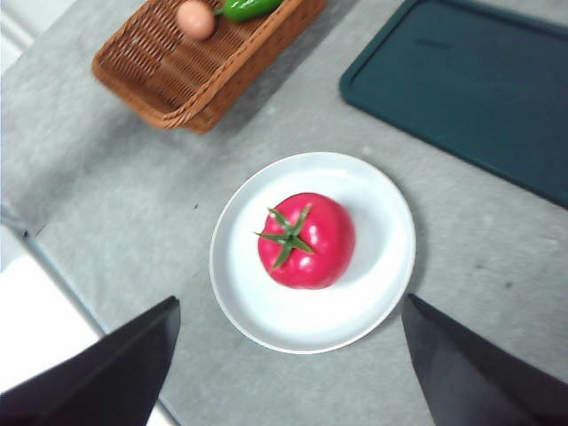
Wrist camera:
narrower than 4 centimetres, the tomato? No
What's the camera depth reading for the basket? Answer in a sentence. The distance from the camera to the basket is 50.7 centimetres.
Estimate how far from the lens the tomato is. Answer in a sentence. The depth at the tomato is 30.9 centimetres.
